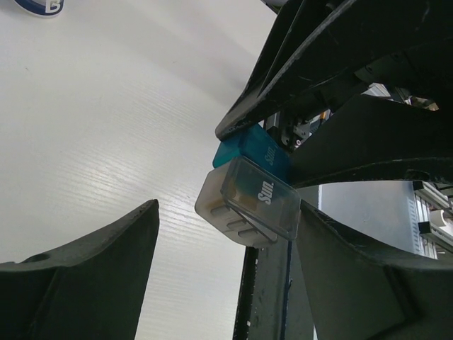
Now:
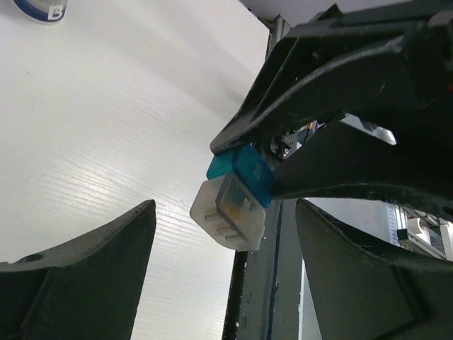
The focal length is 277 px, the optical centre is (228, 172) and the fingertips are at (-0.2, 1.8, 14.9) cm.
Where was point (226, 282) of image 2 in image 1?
[235, 279]
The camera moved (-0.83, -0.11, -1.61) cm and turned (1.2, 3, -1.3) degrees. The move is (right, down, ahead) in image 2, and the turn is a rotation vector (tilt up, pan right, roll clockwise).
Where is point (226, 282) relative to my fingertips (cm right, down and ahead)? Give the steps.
In image 1: (235, 279)
Lens distortion: small
Without the rotation = (235, 279) rotated by (-1.2, -3, 1.3) degrees = (218, 286)
Parallax in x = 218 - 226 = -8 px, too small to triangulate
Depth ≈ 37.1 cm
Right of the camera = (x - centre x) × depth / focal length = (226 - 228) × 37.1 / 277 = -0.3 cm
Down from the camera = (y - centre y) × depth / focal length = (282 - 172) × 37.1 / 277 = 14.7 cm
Offset = (right, down, depth) - fingertips = (-0.3, 14.7, 37.1) - (-0.2, 1.8, 14.9) = (-0.1, 12.9, 22.2) cm
Between the fingers? no
